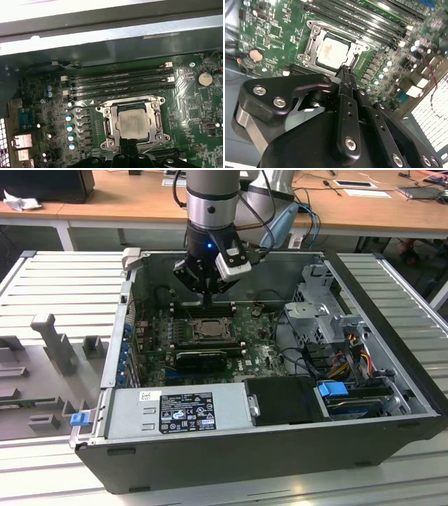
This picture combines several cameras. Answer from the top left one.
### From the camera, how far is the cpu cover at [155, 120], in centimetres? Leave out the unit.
23.1

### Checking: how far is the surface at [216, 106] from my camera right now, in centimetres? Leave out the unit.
23.4

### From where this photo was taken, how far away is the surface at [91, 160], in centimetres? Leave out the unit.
10.8

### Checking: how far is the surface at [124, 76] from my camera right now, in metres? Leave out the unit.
0.238

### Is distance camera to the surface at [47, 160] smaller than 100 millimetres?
Nope.

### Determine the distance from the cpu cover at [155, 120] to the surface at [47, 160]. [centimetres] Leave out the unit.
16.5

